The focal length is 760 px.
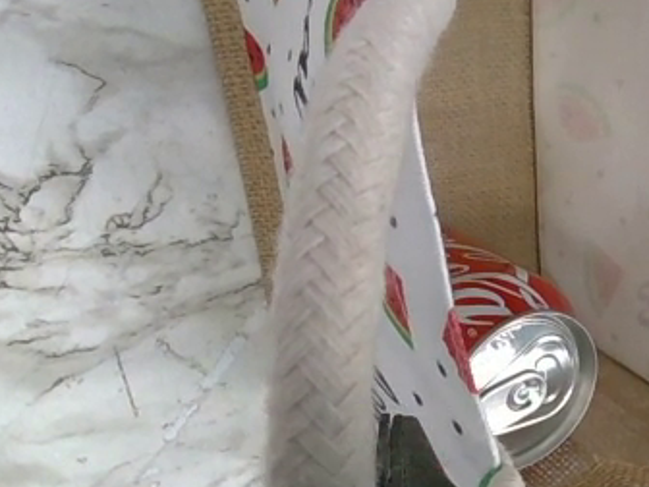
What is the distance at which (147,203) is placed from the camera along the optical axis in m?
0.281

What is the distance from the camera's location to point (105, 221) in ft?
0.913

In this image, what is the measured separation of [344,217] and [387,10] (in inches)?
1.15

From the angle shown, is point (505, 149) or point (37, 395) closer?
point (37, 395)

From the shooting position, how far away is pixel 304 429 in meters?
0.069

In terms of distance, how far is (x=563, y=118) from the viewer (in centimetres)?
30.8

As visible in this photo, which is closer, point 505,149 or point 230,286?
point 230,286

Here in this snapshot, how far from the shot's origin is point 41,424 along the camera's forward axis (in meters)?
0.292

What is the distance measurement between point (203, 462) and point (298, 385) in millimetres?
267

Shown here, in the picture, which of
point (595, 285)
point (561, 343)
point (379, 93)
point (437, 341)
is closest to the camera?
point (379, 93)

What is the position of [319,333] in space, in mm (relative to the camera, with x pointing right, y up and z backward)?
(0, -9, -72)

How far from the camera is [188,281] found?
29.6cm

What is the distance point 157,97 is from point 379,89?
0.664 feet

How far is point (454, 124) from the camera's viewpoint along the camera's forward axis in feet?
1.026

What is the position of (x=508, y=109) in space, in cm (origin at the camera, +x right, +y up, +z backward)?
(7.8, 5.6, -31.9)

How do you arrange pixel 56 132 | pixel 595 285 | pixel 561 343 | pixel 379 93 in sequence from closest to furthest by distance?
pixel 379 93 < pixel 561 343 < pixel 56 132 < pixel 595 285

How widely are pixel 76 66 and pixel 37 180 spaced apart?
0.040 m

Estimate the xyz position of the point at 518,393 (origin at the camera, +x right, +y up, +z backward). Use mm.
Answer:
(58, -44, -217)

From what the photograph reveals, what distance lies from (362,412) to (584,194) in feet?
0.854

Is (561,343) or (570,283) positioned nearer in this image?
(561,343)

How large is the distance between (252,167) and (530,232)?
133 millimetres

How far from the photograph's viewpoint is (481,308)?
0.701ft

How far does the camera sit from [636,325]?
28.7cm
